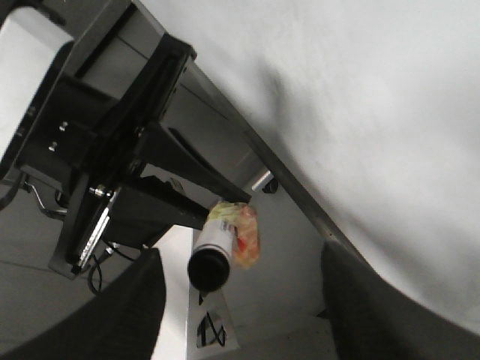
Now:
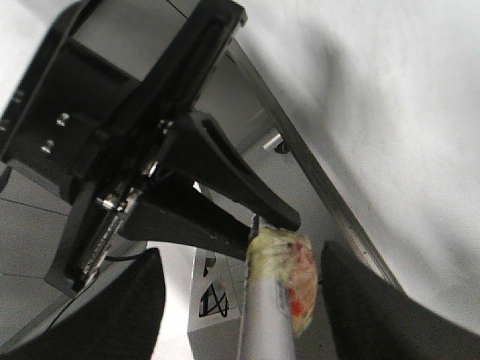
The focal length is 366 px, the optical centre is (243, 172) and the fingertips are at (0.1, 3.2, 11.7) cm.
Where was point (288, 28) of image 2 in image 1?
[243, 66]
